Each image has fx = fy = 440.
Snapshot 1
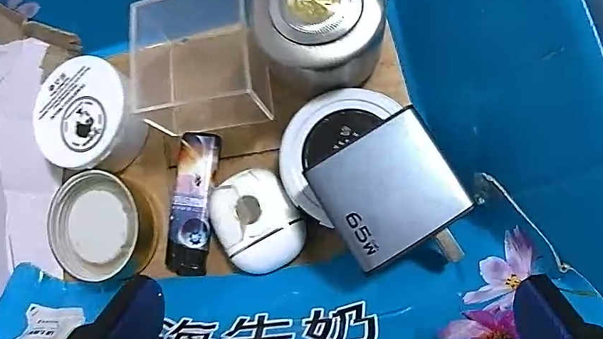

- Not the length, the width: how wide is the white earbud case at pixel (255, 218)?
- Approx. 4.5 cm
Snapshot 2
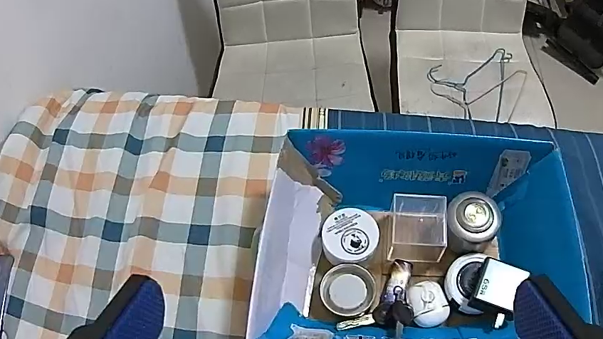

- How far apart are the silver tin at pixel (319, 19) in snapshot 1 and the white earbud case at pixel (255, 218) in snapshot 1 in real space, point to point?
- Approx. 10.6 cm
